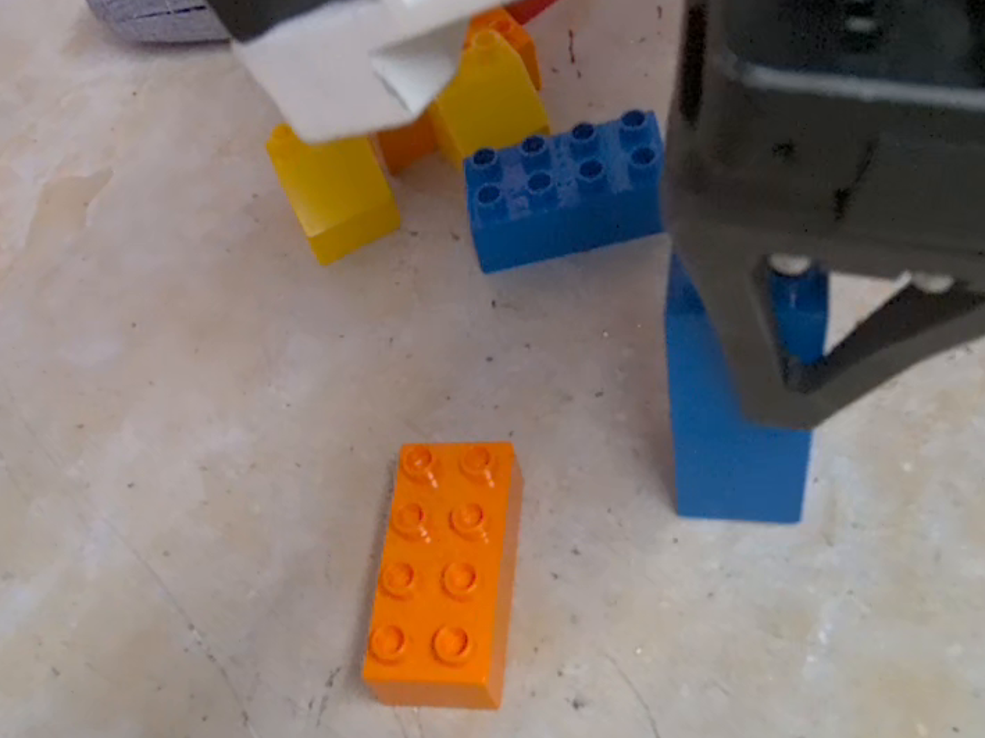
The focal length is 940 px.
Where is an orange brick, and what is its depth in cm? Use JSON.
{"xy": [445, 576], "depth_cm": 23.4}
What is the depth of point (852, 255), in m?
0.130
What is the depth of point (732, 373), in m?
0.188
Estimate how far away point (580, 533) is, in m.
0.256
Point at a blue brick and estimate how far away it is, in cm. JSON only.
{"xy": [556, 193], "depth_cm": 29.0}
